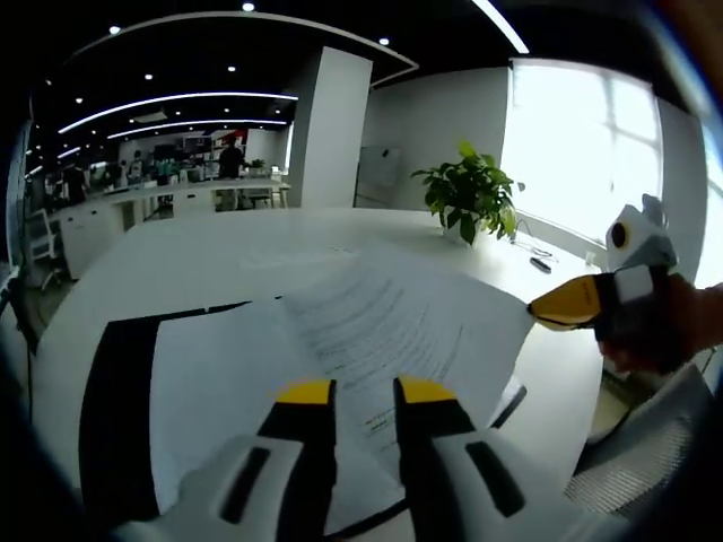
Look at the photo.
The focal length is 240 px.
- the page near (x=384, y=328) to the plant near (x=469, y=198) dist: 1.9ft
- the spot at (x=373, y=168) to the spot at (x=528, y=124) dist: 7.5ft
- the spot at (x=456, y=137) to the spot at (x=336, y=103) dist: 4.9ft
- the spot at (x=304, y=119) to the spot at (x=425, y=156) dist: 5.2ft
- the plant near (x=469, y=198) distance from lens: 2.3ft
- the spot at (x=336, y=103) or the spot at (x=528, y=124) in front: the spot at (x=528, y=124)
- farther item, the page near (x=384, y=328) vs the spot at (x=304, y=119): the spot at (x=304, y=119)
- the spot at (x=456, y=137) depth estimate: 7.6ft
